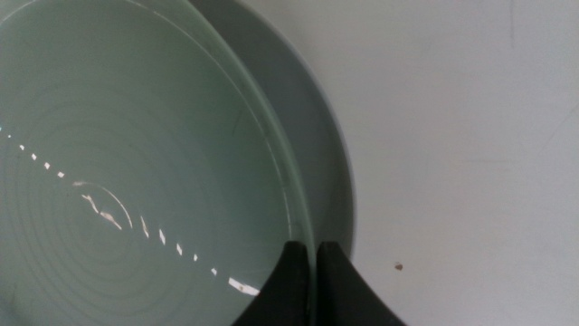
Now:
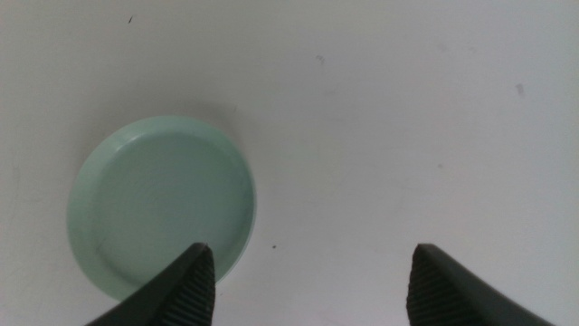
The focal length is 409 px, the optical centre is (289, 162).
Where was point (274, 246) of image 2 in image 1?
[376, 257]
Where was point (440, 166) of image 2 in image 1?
out of view
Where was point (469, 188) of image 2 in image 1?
out of view
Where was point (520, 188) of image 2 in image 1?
out of view
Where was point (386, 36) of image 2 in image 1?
out of view
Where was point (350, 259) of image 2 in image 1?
[567, 282]
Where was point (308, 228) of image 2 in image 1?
[456, 216]
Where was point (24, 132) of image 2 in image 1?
out of view
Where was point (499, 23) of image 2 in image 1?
out of view
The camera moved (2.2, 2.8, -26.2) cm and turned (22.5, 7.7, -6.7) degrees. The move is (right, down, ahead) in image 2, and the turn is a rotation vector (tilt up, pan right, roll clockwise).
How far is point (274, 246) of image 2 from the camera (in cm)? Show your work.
Match in image 1: (376, 257)
Lens distortion: small
Without the rotation = (376, 257) rotated by (-22.5, -7.7, 6.7) degrees = (306, 459)
Shift in y = 459 - 246 = 213 px
Pixels from centre = 459 - 162 = 297 px
Depth = (focal length × move down - pixels from centre × move ahead) / shift = (409 × 2.8 - 297 × (-26.2)) / 213 = (1145.2 - (-7781.4)) / 213 = 8926.6 / 213 = 41.9 cm
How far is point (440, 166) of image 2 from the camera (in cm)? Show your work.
Match in image 1: out of view, so can't triangulate
Depth ≈ 42.4 cm
